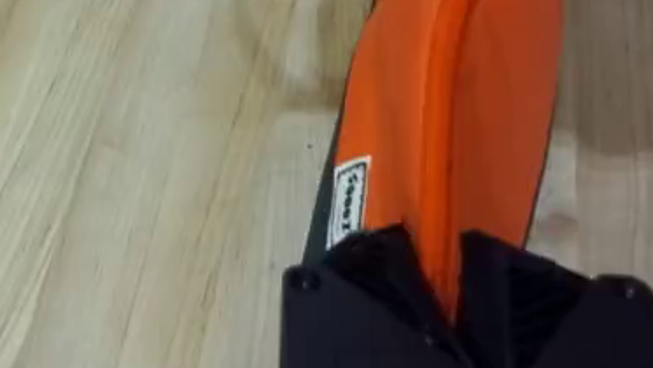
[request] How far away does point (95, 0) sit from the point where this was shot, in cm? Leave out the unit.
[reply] 35.6
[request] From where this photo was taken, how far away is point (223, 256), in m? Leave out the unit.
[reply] 0.279
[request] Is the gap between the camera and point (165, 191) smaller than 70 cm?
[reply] Yes.
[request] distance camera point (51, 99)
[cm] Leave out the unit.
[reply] 32.7
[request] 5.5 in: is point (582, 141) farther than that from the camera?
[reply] Yes.
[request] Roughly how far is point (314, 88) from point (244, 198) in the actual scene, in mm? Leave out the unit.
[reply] 67
